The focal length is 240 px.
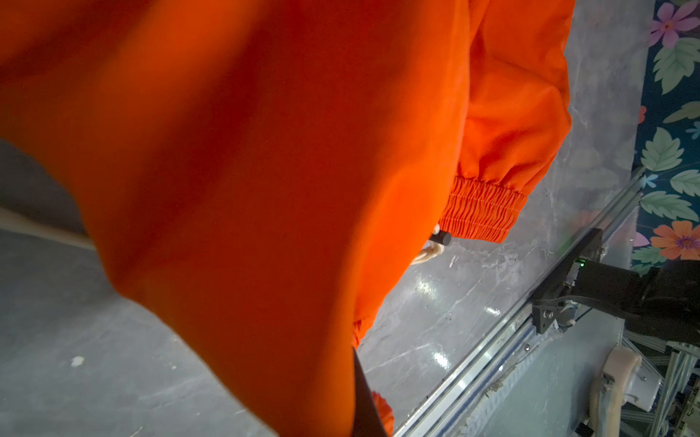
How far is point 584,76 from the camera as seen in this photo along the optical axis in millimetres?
296

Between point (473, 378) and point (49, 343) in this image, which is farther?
point (473, 378)

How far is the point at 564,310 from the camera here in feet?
1.161

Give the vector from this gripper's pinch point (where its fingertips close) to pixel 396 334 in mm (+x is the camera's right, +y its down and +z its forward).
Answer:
(56, 44, 125)

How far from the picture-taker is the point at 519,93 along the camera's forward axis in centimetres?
16.4

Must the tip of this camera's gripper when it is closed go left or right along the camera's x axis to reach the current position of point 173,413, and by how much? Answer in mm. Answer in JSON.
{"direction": "left", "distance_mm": 91}

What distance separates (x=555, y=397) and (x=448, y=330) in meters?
0.418

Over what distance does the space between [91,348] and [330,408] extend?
130mm

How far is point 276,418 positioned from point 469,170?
0.193m

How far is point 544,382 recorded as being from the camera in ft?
1.383

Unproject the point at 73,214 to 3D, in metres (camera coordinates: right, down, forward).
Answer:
(-0.111, -0.003, 0.103)

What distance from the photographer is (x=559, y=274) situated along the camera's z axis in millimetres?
355

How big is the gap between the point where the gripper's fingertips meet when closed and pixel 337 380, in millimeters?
39

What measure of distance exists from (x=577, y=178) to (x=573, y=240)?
96mm

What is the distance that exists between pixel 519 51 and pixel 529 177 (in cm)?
9.3

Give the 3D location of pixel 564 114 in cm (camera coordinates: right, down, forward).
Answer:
(16.7, -7.3, 17.8)

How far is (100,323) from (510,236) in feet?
1.180

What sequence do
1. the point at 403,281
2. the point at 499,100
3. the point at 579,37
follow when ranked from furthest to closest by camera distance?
the point at 579,37 → the point at 403,281 → the point at 499,100

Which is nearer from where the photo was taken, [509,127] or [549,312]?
[509,127]

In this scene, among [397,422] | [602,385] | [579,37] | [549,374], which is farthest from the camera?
[602,385]

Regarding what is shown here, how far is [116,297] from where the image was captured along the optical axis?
0.116 meters

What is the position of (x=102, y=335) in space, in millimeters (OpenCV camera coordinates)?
(-111, 51, 116)

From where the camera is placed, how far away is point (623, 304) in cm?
30.8

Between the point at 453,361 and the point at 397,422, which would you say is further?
the point at 453,361

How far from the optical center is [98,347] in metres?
0.116

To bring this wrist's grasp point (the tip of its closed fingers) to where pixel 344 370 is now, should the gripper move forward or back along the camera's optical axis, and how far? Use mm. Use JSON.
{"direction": "back", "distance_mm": 34}

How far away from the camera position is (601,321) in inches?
20.30
